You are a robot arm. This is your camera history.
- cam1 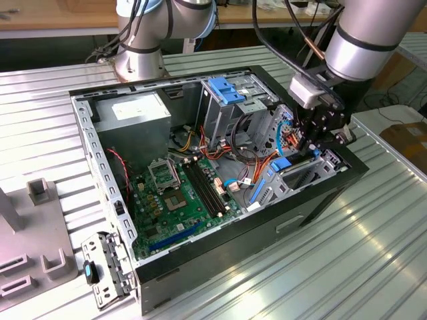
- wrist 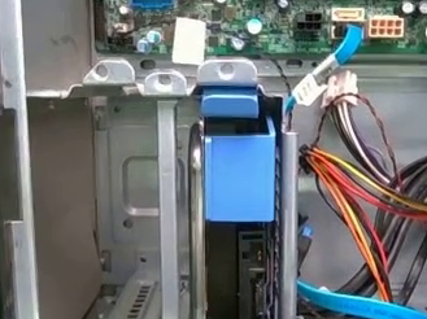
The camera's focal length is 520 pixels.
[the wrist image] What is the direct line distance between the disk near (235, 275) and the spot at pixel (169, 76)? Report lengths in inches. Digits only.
2.6
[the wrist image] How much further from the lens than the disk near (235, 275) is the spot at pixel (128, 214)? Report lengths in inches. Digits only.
6.0
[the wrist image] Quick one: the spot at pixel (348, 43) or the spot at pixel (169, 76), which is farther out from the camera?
spot at pixel (348, 43)
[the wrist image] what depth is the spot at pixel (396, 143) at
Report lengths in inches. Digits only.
11.8
